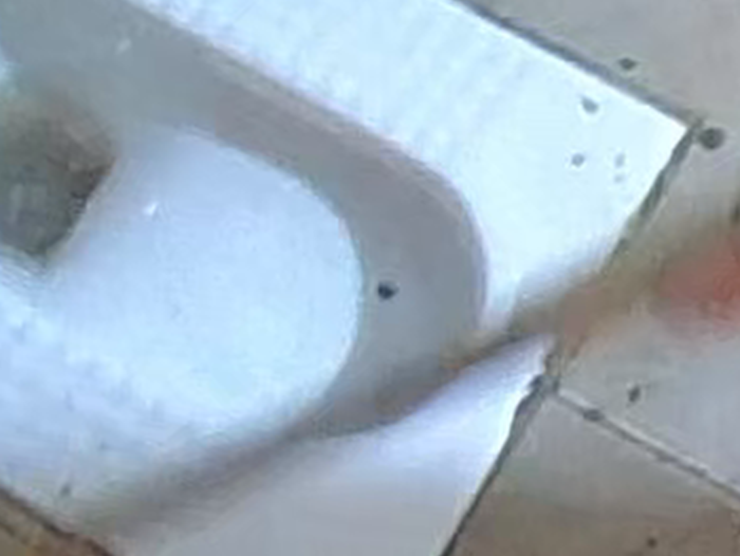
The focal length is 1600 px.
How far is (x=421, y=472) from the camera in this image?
914mm

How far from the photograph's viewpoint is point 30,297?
945mm

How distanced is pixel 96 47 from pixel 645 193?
366mm

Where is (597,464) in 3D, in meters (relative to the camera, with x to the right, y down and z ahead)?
(0.130, 0.106, 0.913)

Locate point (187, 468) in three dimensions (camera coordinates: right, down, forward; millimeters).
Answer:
(-105, 109, 908)

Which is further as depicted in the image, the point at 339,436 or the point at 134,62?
the point at 134,62

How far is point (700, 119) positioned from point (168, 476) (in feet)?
1.251

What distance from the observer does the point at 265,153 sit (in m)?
1.042

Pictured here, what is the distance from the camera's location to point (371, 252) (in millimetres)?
1014

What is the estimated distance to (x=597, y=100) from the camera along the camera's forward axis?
0.972 metres

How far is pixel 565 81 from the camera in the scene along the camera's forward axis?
0.977 metres

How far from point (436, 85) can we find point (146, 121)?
0.217 m

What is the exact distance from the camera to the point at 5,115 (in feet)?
3.629

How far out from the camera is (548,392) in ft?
3.008

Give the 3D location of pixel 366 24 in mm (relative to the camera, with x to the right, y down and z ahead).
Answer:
(-2, -153, 975)

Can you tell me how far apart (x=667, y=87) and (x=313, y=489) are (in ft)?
1.062

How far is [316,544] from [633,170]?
29.2 cm

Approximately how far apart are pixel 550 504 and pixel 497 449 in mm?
43

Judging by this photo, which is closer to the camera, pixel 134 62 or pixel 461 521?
pixel 461 521

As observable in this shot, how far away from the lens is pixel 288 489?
0.908 meters
